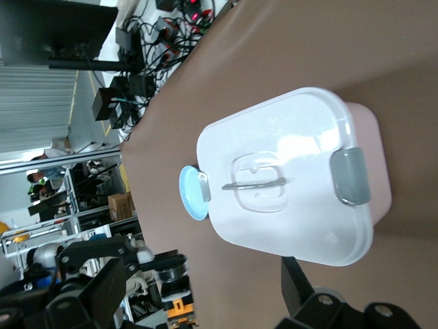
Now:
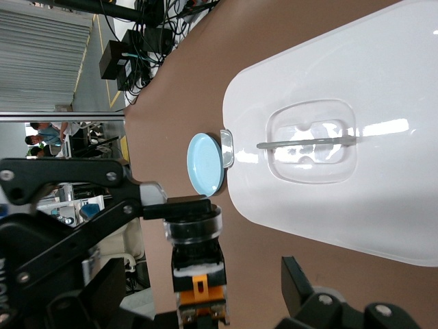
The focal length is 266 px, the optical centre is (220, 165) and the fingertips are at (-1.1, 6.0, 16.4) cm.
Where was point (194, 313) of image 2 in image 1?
[177, 321]
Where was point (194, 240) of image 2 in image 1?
[172, 279]
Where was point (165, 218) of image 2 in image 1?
[154, 269]
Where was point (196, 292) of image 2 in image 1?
[176, 309]
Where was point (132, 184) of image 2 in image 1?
[132, 253]
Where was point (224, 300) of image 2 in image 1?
[193, 312]
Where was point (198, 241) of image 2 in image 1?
[174, 279]
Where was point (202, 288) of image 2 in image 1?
[179, 306]
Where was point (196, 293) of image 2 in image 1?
[176, 310]
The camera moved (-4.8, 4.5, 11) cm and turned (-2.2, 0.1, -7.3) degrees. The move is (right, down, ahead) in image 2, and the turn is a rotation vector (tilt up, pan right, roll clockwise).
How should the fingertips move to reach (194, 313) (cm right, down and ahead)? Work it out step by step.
Same point in image 1: (177, 321)
Lens distortion: small
Without the rotation = (177, 321) rotated by (2.2, -0.1, 7.3) degrees = (159, 301)
Shift in x = 159 - 194 = -35 px
Pixels from centre = 159 - 220 = -61 px
Depth = (focal length * move right - pixels from centre * move ahead) / shift = (266 * (-4.8) - (-61) * 11) / (-35) = (-1276.8 - (-671)) / (-35) = -605.8 / (-35) = 17.3 cm
Right of the camera = (x - centre x) * depth / focal length = (194 - 220) * 17.3 / 266 = -1.7 cm
Down from the camera = (y - centre y) * depth / focal length = (313 - 165) * 17.3 / 266 = 9.6 cm
Offset = (right, down, depth) - fingertips = (-1.7, 9.6, 17.3) - (-1.1, 6.0, 16.4) = (-0.6, 3.6, 0.9) cm
Is that point where the fingertips would close? no
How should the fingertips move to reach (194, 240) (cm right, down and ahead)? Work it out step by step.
Same point in image 1: (172, 279)
Lens distortion: small
Without the rotation = (172, 279) rotated by (2.2, -0.1, 7.3) degrees = (159, 260)
Shift in x = 159 - 194 = -35 px
Pixels from centre = 159 - 220 = -61 px
Depth = (focal length * move right - pixels from centre * move ahead) / shift = (266 * (-4.8) - (-61) * 11) / (-35) = (-1276.8 - (-671)) / (-35) = -605.8 / (-35) = 17.3 cm
Right of the camera = (x - centre x) * depth / focal length = (194 - 220) * 17.3 / 266 = -1.7 cm
Down from the camera = (y - centre y) * depth / focal length = (240 - 165) * 17.3 / 266 = 4.9 cm
Offset = (right, down, depth) - fingertips = (-1.7, 4.9, 17.3) - (-1.1, 6.0, 16.4) = (-0.6, -1.1, 0.9) cm
Is that point where the fingertips would close? maybe
